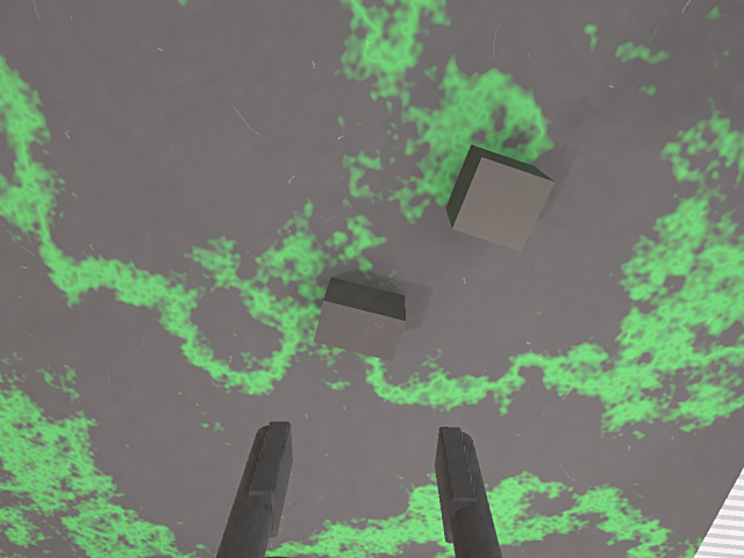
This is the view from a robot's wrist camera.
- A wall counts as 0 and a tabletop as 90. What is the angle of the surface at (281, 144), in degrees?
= 90
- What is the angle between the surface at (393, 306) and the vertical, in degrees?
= 0
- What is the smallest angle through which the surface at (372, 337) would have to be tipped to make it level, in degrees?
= 0
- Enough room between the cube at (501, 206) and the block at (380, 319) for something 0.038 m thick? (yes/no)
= yes
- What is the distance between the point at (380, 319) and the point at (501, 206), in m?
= 0.099
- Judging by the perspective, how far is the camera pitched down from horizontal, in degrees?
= 65
